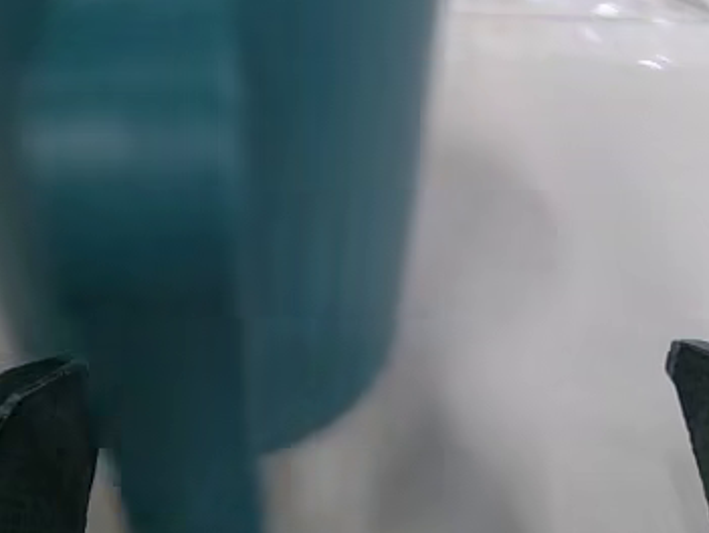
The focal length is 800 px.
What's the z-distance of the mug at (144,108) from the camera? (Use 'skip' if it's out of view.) 6.5 cm
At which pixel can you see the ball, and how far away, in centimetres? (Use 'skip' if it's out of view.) skip
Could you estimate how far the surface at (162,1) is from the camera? 7.3 cm
